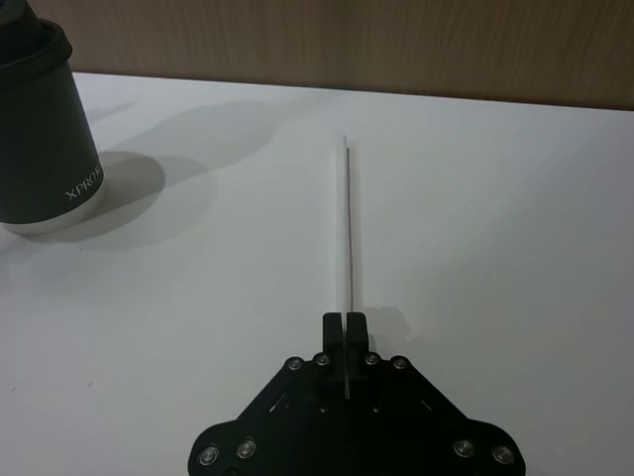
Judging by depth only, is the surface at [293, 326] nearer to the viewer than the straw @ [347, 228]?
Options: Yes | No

Yes

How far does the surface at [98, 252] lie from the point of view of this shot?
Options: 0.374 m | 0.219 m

0.219 m

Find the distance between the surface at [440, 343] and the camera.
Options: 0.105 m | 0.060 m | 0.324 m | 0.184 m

0.184 m

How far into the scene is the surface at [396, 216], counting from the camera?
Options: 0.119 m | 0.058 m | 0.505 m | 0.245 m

0.245 m

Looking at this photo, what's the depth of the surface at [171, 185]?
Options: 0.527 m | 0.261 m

0.261 m

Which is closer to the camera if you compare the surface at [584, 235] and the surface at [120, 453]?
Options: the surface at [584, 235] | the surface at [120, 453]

the surface at [120, 453]

